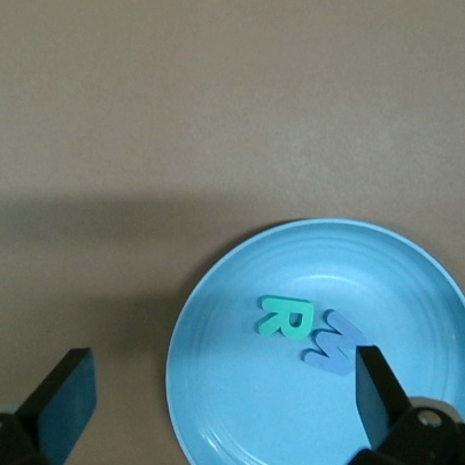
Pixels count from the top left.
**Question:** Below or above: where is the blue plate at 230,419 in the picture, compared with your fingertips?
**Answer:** below

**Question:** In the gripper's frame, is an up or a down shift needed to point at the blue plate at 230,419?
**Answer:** down

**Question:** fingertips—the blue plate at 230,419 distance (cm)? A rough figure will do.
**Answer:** 15

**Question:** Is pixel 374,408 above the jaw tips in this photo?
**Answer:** no

